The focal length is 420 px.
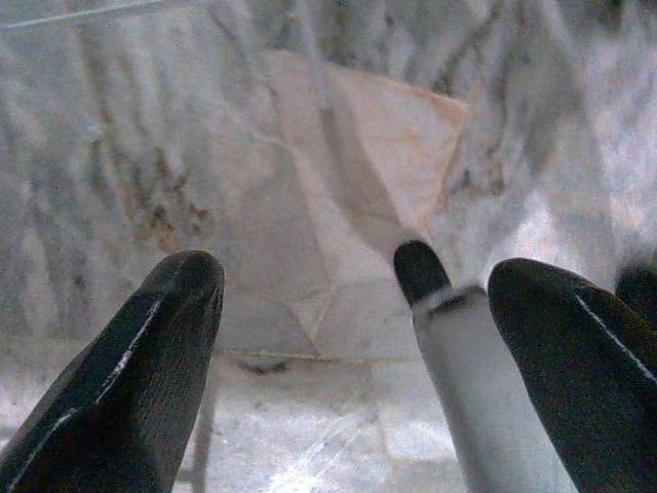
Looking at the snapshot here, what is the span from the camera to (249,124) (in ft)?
2.210

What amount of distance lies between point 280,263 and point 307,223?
7.8 cm

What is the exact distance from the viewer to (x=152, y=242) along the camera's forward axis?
0.704 metres

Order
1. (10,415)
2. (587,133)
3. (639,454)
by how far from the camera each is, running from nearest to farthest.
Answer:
(639,454)
(587,133)
(10,415)

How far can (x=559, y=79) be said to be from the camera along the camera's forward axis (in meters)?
0.613

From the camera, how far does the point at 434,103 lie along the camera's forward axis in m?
0.636

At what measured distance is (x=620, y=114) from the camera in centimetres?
60.3

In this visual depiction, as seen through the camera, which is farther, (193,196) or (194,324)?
(193,196)

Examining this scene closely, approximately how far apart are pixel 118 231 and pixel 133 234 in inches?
1.17

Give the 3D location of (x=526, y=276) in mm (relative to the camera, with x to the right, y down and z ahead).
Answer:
(42, 7, 89)

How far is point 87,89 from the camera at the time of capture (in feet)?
2.351

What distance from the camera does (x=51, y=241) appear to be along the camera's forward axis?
0.734 metres

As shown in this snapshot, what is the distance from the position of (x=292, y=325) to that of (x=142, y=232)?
302 millimetres

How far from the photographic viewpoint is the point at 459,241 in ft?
2.078

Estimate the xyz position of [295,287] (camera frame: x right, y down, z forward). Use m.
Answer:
(-0.059, 0.066, 0.667)

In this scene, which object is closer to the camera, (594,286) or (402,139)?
(594,286)

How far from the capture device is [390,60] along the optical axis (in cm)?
64.4

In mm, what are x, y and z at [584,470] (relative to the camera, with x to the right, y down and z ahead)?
(43, 39, 71)

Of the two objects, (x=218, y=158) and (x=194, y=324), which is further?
(x=218, y=158)

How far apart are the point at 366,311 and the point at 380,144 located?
10.32 inches

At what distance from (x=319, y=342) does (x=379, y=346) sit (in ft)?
0.309

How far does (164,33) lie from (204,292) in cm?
75.3

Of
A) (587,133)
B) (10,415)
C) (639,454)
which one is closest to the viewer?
(639,454)
